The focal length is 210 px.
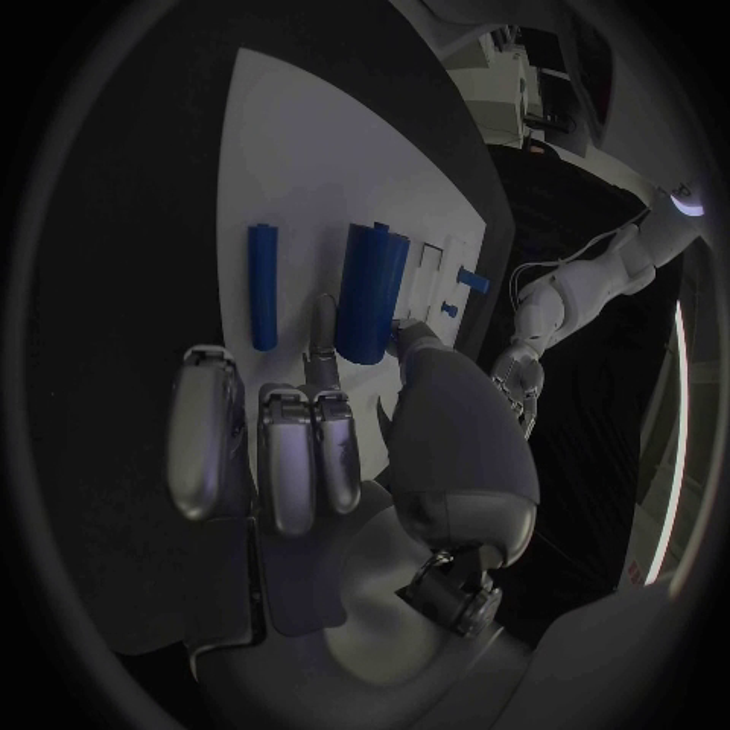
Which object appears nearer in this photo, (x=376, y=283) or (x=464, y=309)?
(x=376, y=283)

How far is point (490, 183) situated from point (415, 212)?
0.246m

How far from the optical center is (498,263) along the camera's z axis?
455mm

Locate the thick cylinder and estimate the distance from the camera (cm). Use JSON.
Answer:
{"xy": [370, 291], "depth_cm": 10.1}

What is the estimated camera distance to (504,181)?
0.898 meters

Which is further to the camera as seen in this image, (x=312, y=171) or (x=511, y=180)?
(x=511, y=180)

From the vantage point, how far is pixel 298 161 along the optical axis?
0.085 metres

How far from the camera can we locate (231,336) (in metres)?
0.098

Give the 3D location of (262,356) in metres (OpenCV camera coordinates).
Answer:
(-0.060, -0.004, 0.117)

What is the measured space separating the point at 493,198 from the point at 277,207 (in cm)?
40.0

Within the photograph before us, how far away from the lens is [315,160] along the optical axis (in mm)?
91

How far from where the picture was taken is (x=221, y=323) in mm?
93

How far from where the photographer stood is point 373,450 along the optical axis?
0.286 meters

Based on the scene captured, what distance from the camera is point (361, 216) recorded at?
0.127 m

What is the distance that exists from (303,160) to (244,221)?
0.136 ft

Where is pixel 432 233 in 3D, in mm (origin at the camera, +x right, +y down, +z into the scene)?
(76, -111, 191)

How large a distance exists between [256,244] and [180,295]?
1.68 inches

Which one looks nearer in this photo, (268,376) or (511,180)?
(268,376)
